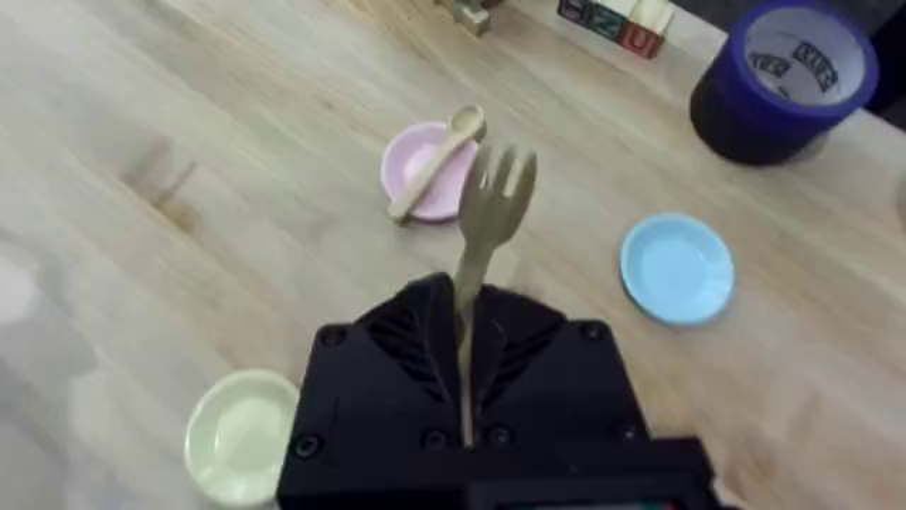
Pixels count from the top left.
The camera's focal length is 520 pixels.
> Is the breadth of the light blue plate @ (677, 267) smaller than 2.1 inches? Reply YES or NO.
NO
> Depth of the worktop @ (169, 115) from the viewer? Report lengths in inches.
16.2 inches
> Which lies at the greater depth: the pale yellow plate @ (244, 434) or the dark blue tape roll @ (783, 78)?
The dark blue tape roll
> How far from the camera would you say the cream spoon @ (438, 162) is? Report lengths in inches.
15.3 inches
